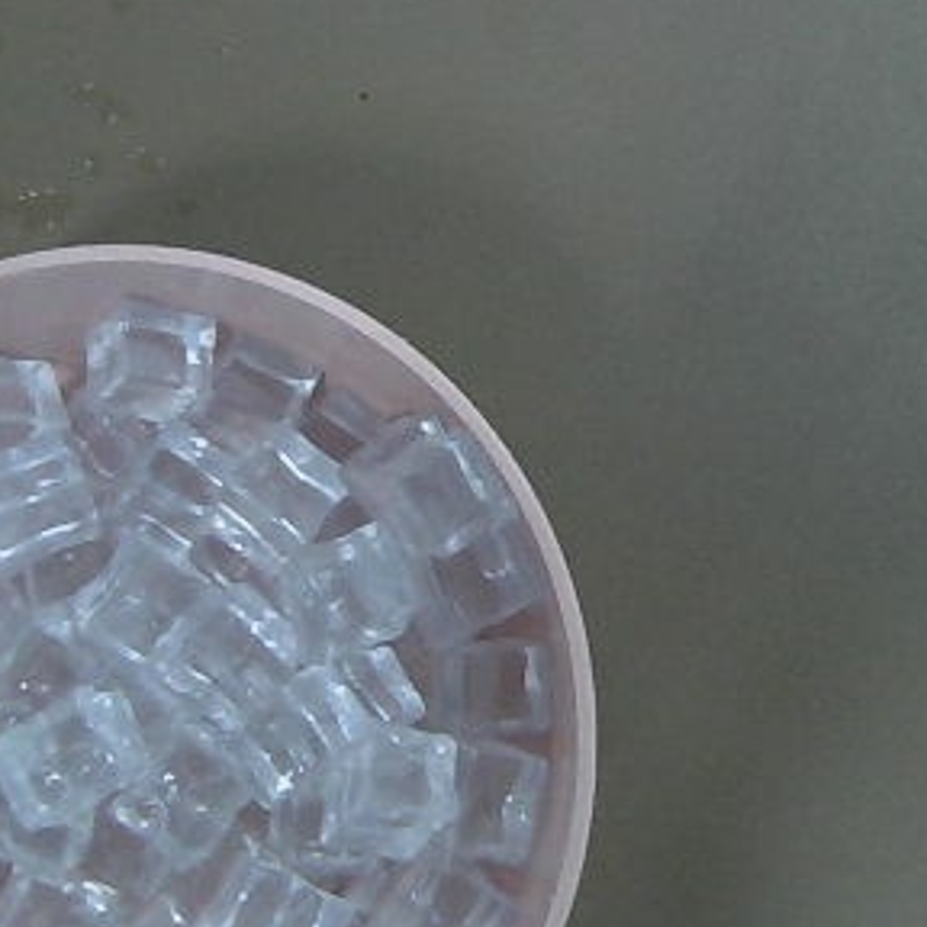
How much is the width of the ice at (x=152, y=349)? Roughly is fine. 26 millimeters
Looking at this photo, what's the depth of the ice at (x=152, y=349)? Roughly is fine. 333 millimeters
